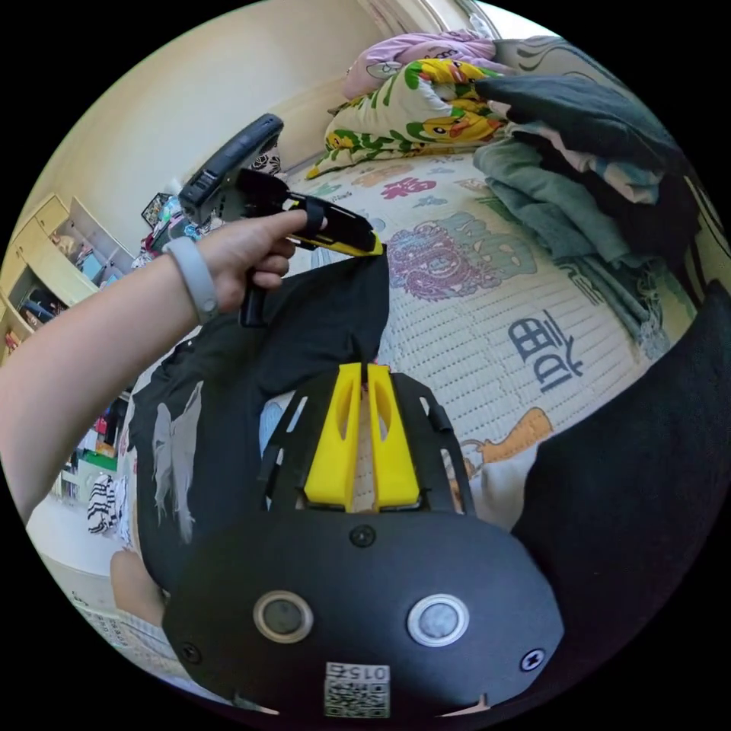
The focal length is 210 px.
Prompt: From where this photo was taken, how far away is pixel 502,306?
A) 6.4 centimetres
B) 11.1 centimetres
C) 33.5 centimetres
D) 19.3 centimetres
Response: D

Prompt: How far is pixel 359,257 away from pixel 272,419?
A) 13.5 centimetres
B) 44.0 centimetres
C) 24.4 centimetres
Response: C

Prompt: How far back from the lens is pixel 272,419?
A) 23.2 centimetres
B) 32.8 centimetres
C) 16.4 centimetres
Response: A

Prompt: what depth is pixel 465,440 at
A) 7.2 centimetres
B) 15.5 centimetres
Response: B

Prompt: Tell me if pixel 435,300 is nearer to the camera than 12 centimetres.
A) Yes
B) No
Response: B

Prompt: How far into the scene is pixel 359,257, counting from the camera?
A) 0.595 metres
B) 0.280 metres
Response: B

